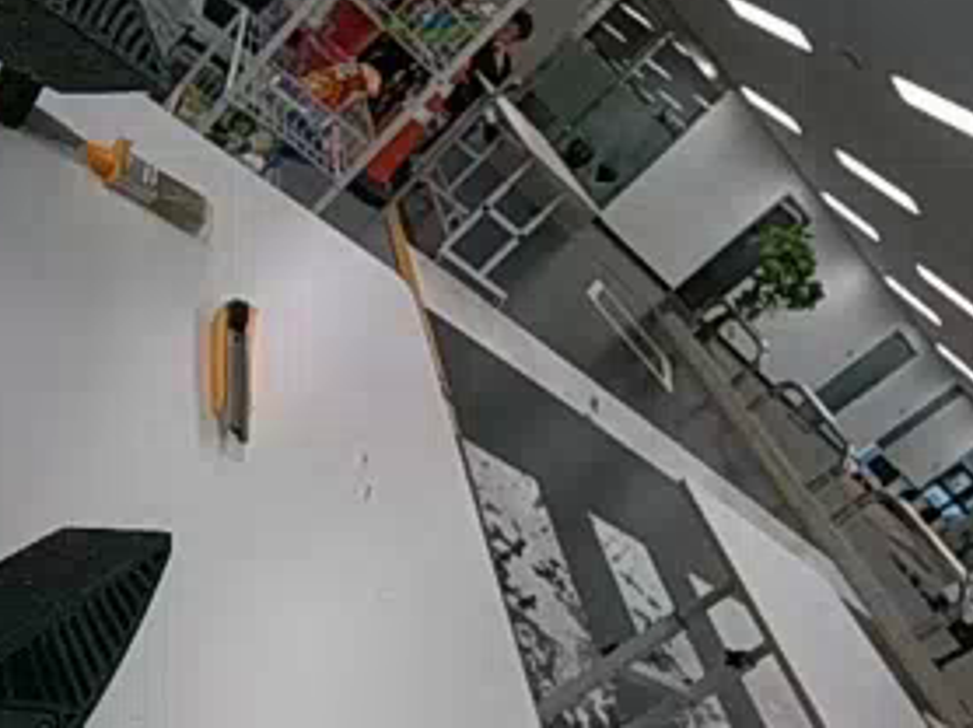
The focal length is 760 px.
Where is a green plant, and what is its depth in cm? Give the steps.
Pixel: (785, 285)
Endpoints: (764, 227), (780, 306)
Apparent size = sqrt((780 - 764)^2 + (306 - 227)^2) = 81 px
Physical size: about 76.1 cm
Distance = focal length * physical size / apparent size = 760 * 76.1 / 81 = 714.0 cm
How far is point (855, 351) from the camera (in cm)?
734.7
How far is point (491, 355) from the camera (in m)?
3.418
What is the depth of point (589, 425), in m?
3.736
